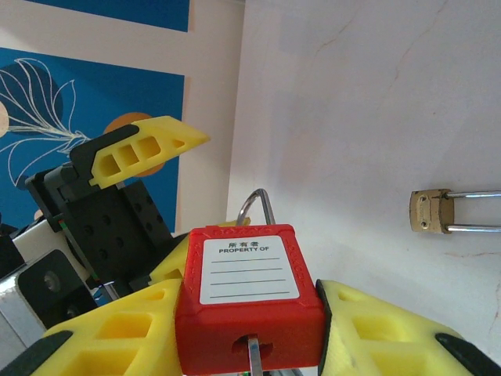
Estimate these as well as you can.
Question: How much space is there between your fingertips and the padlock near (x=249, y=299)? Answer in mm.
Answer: Measured at the fingertips, my distance to the padlock near (x=249, y=299) is 16 mm.

